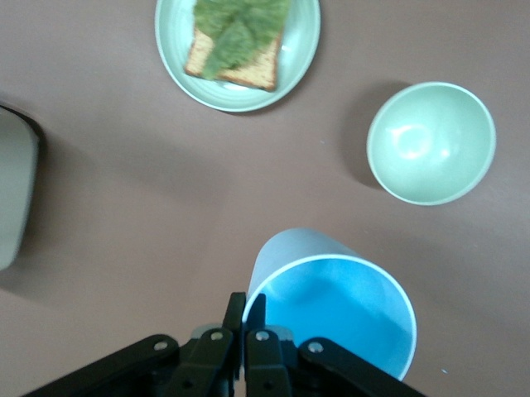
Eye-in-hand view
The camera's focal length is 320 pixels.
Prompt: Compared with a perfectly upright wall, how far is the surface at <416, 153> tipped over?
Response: roughly 84°

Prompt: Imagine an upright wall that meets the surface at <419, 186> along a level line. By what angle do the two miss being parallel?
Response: roughly 43°

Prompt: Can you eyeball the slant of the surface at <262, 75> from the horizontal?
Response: roughly 1°

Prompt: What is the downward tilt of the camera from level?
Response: roughly 77°

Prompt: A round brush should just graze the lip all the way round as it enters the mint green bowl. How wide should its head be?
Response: roughly 5.0 inches

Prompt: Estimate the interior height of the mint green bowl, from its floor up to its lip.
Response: roughly 1.9 inches

